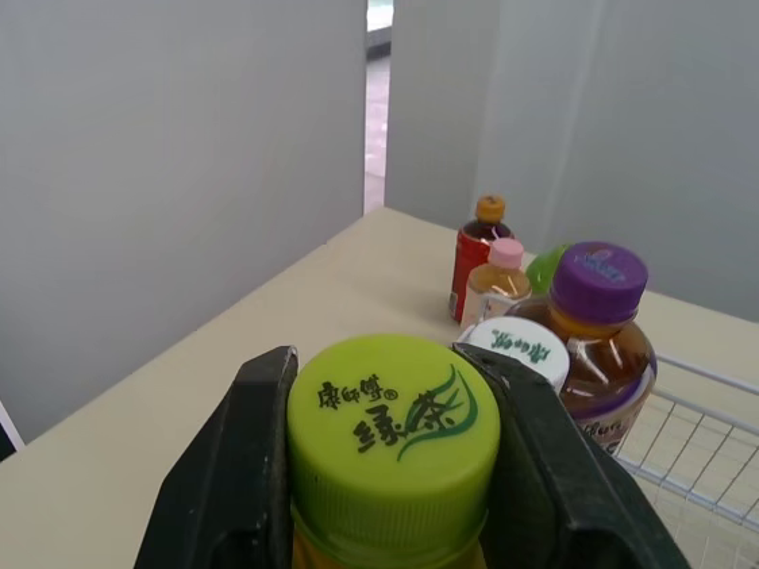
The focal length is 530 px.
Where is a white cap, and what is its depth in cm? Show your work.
Position in the image: (532, 346)
Opposite edges: (481, 322), (568, 368)
Size in the image = √((568 - 481)² + (368 - 322)²) = 98 px
Real size ≈ 2.8 cm
Distance = focal length · real size / size in the image = 530 · 2.8 / 98 = 15.1 cm
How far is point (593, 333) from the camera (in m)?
0.20
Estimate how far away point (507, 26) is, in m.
0.79
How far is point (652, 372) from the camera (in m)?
0.20
